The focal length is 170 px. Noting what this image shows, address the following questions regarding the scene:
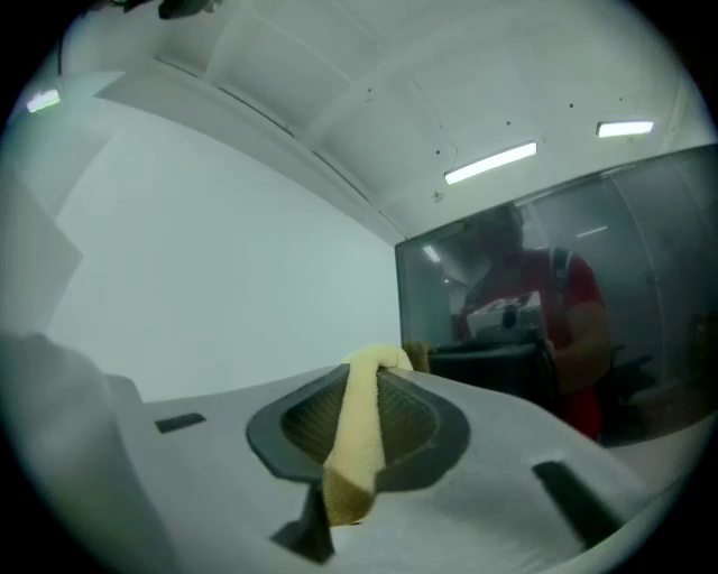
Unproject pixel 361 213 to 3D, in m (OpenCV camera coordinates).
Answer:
(0.035, -1.174, 2.738)

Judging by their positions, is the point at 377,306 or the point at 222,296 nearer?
the point at 222,296

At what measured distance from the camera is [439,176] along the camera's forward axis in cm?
230.3

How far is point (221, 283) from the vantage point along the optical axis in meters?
0.86

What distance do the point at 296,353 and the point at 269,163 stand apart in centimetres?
202.5

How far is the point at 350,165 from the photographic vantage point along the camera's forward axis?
2.33 m

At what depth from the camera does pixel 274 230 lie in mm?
1225

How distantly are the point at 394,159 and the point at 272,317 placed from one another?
261.4 cm

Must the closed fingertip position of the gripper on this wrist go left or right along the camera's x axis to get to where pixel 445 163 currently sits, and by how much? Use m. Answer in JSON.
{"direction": "right", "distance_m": 1.308}

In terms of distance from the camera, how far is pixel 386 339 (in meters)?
2.00

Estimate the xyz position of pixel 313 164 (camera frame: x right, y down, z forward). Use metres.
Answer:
(-0.634, -1.632, 2.003)

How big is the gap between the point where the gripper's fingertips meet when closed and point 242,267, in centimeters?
117.5

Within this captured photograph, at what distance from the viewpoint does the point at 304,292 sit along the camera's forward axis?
1.32 m

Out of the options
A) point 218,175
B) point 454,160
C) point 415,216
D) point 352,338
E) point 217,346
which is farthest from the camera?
point 415,216

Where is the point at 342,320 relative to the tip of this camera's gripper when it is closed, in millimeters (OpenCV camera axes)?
(-152, 295, 1443)

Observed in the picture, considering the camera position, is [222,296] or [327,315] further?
[327,315]

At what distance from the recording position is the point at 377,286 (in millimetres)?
2138

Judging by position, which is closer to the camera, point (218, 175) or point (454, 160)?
point (218, 175)

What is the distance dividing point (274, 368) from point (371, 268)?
1569mm

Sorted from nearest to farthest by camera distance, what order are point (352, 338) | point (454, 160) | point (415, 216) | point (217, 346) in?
point (217, 346) → point (352, 338) → point (454, 160) → point (415, 216)

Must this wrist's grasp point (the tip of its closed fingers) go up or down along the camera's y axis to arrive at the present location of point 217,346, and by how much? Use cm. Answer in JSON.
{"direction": "down", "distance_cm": 31.0}

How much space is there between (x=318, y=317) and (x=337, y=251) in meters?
0.73

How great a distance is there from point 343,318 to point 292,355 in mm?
600

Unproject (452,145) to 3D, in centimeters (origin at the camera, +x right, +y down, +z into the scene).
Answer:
(129.0, -191.6, 178.5)

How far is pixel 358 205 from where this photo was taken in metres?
2.71

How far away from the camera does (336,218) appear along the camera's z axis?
6.057ft

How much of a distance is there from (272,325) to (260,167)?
1374 millimetres
